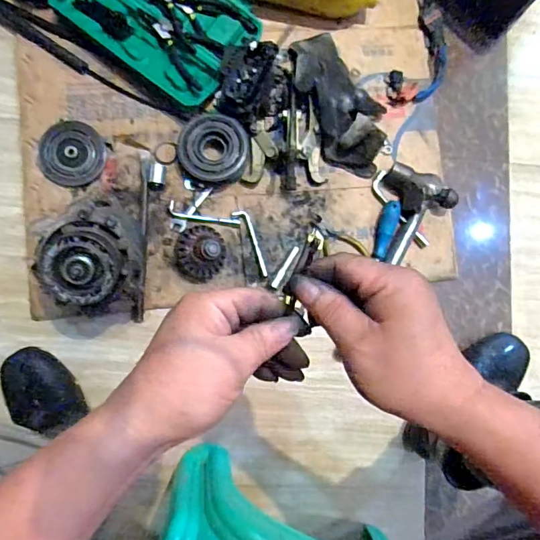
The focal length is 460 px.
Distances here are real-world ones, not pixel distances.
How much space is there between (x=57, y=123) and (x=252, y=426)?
57.5 cm

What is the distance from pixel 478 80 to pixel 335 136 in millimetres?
314

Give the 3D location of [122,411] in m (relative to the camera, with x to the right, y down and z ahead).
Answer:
(-0.080, 0.077, 0.248)

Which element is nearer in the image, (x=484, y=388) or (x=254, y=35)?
(x=484, y=388)

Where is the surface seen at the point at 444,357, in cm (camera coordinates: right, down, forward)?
(9.8, 4.9, 25.7)

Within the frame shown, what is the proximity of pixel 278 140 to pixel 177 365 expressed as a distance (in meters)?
0.598

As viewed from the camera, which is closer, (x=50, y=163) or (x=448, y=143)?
(x=50, y=163)

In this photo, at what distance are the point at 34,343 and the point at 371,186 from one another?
0.598 meters

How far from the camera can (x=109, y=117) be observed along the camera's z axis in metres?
0.754

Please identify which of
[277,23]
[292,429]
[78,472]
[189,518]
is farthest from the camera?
[277,23]

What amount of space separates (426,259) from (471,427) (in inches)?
21.62

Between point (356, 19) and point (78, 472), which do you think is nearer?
point (78, 472)

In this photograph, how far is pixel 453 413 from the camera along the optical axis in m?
0.249

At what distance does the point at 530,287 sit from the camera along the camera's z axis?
0.788m

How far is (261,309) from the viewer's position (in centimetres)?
29.6

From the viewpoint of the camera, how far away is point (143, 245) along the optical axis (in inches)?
29.42

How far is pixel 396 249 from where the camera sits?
0.744m

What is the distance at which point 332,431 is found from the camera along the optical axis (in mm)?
738

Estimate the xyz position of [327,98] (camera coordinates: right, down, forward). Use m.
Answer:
(0.094, -0.279, 0.742)

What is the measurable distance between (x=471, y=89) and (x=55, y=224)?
28.91 inches

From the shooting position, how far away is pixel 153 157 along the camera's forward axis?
0.755m

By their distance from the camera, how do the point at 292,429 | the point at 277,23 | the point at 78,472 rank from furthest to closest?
the point at 277,23, the point at 292,429, the point at 78,472

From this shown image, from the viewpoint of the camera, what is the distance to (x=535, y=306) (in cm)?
78.3
